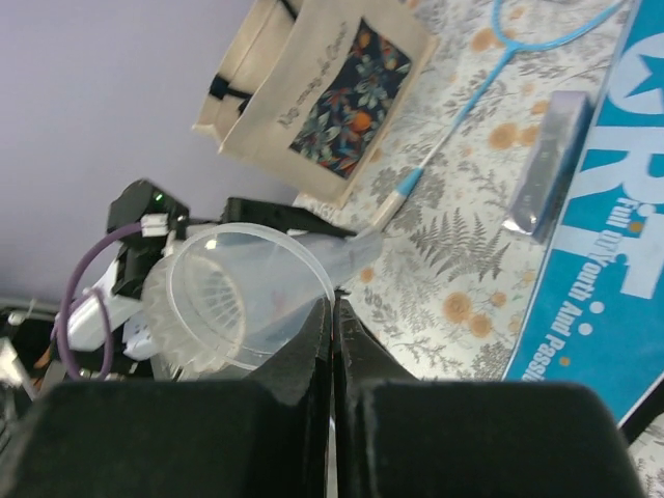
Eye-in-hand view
pixel <370, 230> further than 0.22 m from cam
a) Yes
b) No
a) Yes
Can you tell how far pixel <553, 241> is from the camera?
a) 0.224 m
b) 0.878 m
c) 0.444 m
c) 0.444 m
Which object has the greater depth, pixel <591, 281> or pixel <299, 26>?
a) pixel <591, 281>
b) pixel <299, 26>
b) pixel <299, 26>
